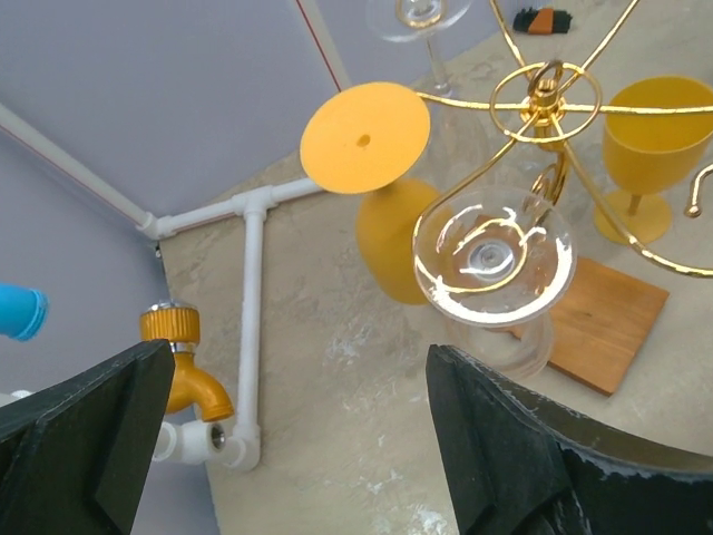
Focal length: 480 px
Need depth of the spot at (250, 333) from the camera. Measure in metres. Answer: Roughly 0.609 m from the viewpoint.
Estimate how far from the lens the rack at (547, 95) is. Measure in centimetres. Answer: Around 26.4 cm.
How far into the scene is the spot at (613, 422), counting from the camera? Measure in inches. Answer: 18.6 in from the camera.
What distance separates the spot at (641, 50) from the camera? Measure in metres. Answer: Roughly 0.648 m from the viewpoint.
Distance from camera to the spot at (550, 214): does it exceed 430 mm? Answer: Nope
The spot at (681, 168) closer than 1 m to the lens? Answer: Yep
